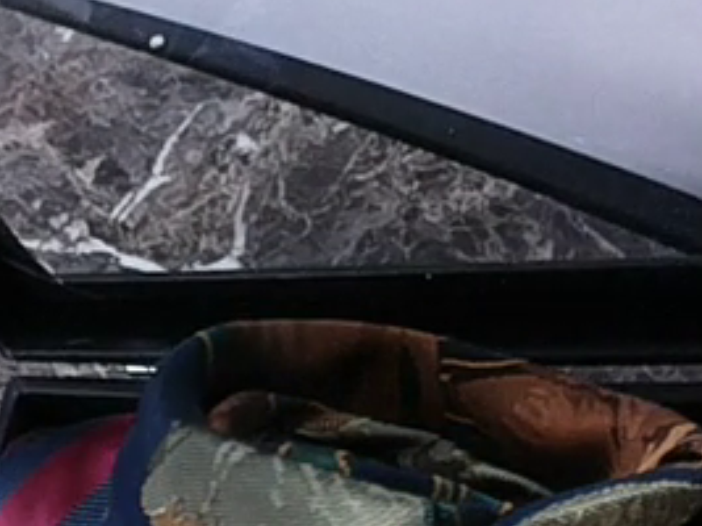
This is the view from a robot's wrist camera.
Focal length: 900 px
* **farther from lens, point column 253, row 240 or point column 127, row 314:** Point column 253, row 240
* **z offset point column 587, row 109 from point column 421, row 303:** 9.9 cm
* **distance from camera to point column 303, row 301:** 22.7 cm
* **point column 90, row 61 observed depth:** 46.4 cm
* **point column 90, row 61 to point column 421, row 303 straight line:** 31.5 cm
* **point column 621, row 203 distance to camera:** 32.7 cm
